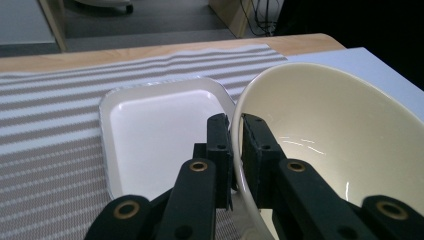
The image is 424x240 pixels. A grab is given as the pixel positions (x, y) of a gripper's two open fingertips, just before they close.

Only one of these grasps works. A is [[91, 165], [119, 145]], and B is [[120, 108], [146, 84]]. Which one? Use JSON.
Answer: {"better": "A", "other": "slips"}

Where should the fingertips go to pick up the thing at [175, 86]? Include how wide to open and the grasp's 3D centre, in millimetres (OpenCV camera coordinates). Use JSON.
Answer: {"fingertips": [[151, 81], [170, 100]], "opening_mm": 43, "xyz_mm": [-68, -38, 281]}

